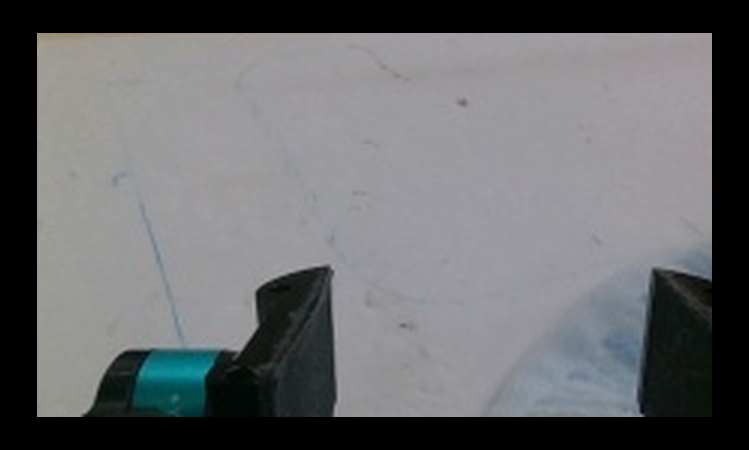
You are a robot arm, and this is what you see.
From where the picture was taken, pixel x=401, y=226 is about 22.8 centimeters away.
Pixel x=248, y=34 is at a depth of 33.9 centimeters.
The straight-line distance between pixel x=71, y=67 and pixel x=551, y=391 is 24.3 centimeters.
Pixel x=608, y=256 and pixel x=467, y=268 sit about 5.3 centimeters from each other.
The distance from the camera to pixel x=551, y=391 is 17.5 centimeters.
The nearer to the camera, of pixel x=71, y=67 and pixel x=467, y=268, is pixel x=467, y=268.
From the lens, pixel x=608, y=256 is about 22.5 centimeters away.
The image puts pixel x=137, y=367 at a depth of 7.9 centimeters.
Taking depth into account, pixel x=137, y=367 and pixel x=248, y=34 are 28.4 centimeters apart.
